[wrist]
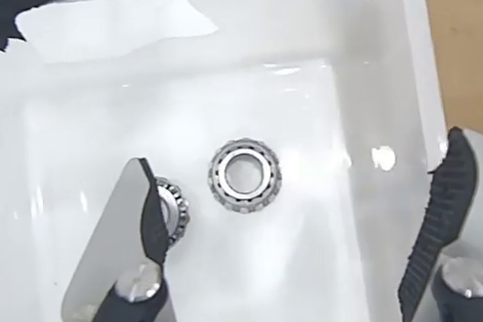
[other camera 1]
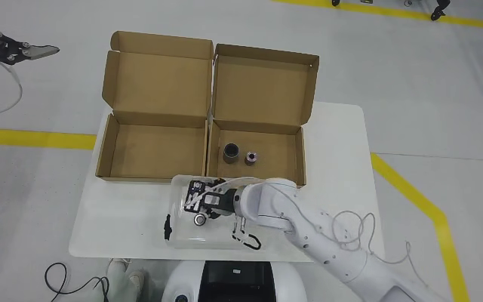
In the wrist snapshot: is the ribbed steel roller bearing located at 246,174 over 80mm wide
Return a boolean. False
